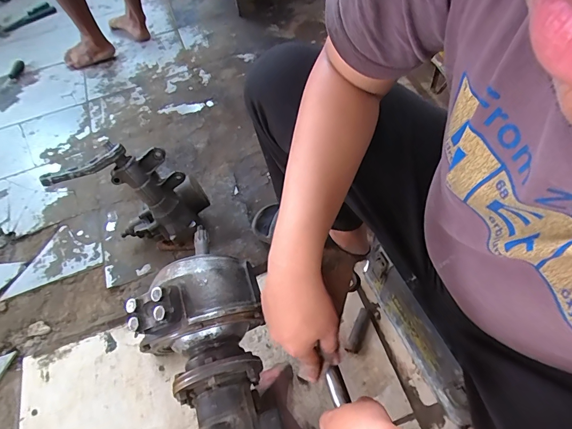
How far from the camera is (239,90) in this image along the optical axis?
3.880 ft

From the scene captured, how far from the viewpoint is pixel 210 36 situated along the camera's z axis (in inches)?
51.26

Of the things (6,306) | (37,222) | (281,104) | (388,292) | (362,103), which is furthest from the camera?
(37,222)

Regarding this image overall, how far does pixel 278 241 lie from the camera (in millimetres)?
384

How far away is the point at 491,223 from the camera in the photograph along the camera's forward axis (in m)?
0.30

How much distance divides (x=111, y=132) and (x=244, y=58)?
1.705 ft

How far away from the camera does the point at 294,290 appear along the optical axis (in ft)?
1.21

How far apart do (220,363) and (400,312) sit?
16.30 inches

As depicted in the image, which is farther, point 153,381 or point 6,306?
point 6,306

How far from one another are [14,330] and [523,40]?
3.523ft

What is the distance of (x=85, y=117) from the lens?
1.19 metres

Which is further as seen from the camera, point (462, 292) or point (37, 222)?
point (37, 222)

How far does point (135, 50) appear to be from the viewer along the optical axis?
133.7cm

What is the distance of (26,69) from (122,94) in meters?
0.41

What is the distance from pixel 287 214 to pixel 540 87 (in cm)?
24.6

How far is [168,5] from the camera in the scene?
1377mm

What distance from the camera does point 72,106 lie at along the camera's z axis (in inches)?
47.96

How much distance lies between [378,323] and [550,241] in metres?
0.63

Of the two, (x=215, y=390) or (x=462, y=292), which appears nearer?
(x=462, y=292)

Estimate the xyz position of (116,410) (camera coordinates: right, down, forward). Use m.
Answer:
(-0.361, 0.416, 0.750)

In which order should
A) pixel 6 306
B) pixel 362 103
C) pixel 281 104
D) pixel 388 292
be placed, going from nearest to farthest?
pixel 362 103 < pixel 281 104 < pixel 388 292 < pixel 6 306

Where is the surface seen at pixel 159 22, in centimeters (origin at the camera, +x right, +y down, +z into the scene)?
(-47.8, -72.8, 133.7)

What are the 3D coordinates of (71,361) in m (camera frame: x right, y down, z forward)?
(-0.486, 0.333, 0.799)
